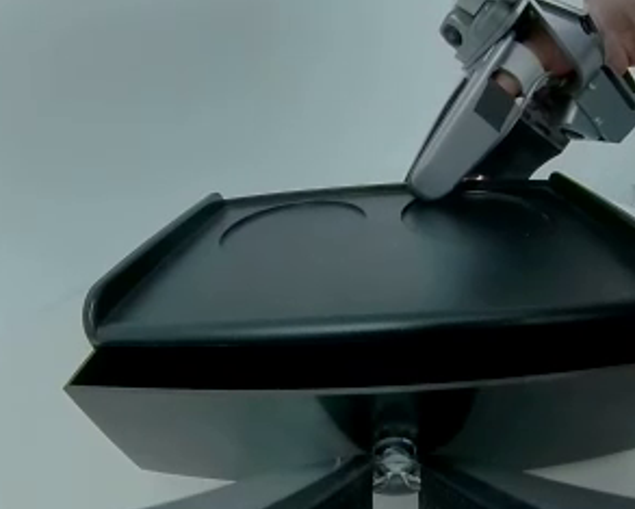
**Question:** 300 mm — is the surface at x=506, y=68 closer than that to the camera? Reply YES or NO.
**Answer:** YES.

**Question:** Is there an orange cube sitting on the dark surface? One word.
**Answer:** No

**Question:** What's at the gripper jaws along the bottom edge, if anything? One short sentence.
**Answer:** A small shiny knob-like piece sits between the dark jaws, though a firm grip can't be confirmed.

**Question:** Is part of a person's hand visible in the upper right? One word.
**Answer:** Yes

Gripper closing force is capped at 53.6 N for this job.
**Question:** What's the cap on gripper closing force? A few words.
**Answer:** 53.6 N max

